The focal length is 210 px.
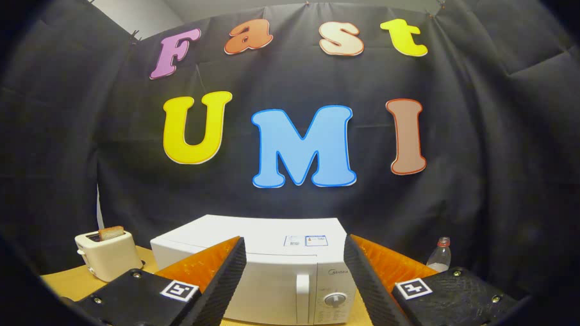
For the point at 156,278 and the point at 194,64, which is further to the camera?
the point at 194,64

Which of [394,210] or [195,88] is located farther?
[195,88]

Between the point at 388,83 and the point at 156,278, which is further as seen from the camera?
the point at 388,83

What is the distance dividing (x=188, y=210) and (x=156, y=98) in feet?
1.791

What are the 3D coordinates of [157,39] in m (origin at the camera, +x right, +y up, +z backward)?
(-0.733, 0.754, -0.765)

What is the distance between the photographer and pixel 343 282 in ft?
0.876

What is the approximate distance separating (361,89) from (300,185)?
411 mm

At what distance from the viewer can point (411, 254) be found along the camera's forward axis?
22.01 inches

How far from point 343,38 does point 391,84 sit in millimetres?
282

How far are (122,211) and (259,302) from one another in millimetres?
774

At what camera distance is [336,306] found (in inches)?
10.51

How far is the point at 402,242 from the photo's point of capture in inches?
22.42

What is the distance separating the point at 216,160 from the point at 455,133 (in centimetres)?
82.5

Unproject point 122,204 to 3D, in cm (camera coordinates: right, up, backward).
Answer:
(-72.3, -21.2, -67.0)

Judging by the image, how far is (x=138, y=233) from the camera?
0.660 m

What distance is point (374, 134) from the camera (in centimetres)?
61.2

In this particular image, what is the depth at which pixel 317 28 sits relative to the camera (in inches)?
26.52

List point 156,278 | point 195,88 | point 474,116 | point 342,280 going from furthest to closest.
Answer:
1. point 195,88
2. point 474,116
3. point 342,280
4. point 156,278

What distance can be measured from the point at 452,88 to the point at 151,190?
121.9 centimetres

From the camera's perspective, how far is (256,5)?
1412 millimetres

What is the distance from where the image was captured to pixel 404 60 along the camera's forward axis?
61.4cm

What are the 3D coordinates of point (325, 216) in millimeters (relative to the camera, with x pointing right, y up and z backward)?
(107, -190, -620)

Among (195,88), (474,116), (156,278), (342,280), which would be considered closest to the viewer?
(156,278)
